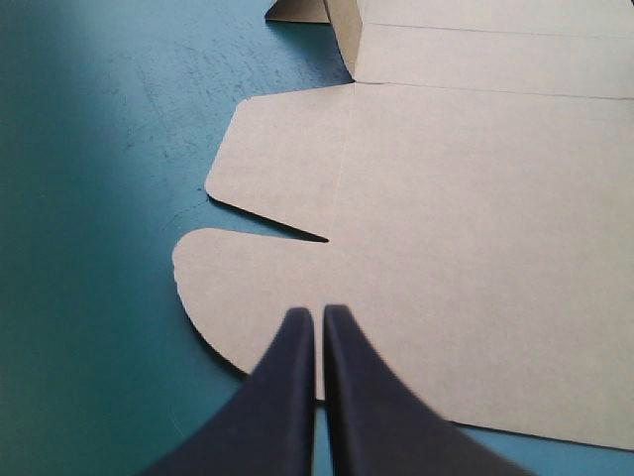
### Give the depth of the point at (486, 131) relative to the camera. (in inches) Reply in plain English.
In this image, the depth of the point at (486, 131) is roughly 14.9 inches.

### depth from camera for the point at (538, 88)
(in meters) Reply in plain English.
The z-distance from the camera to the point at (538, 88) is 0.413 meters.

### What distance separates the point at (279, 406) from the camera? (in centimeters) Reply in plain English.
The estimated depth of the point at (279, 406) from the camera is 7.5 centimeters.

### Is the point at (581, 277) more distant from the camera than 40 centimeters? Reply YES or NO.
NO

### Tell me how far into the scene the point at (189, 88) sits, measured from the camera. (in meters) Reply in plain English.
From the viewpoint of this photo, the point at (189, 88) is 0.410 meters away.

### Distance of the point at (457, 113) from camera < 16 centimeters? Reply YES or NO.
NO

